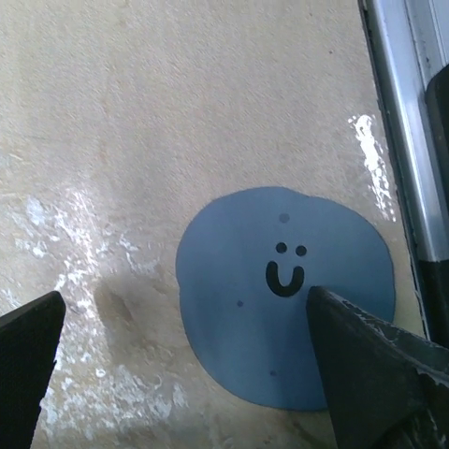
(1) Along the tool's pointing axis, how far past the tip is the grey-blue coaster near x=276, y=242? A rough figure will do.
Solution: 2 cm
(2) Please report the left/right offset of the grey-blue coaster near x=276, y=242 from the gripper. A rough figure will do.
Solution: right 3 cm
